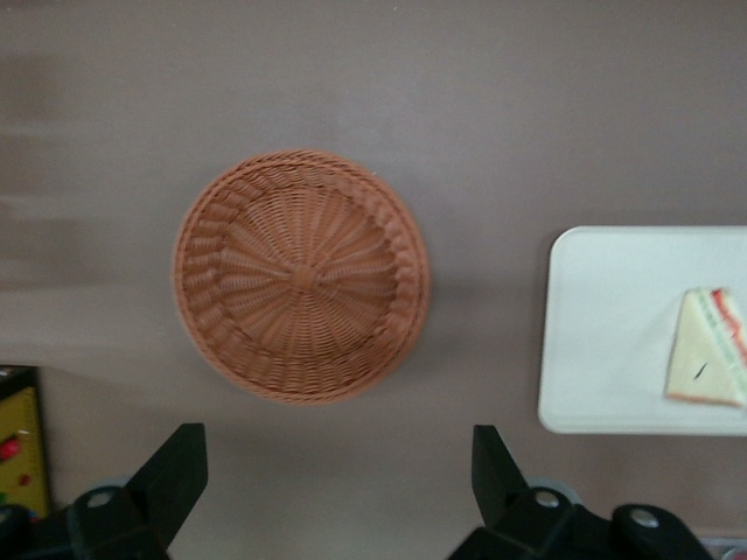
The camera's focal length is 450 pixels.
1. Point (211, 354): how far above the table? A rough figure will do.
5 cm
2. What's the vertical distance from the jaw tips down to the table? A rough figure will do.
40 cm
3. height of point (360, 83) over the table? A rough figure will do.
0 cm
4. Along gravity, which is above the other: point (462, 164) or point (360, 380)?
point (360, 380)
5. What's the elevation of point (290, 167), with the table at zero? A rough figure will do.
5 cm
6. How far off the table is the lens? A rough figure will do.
55 cm
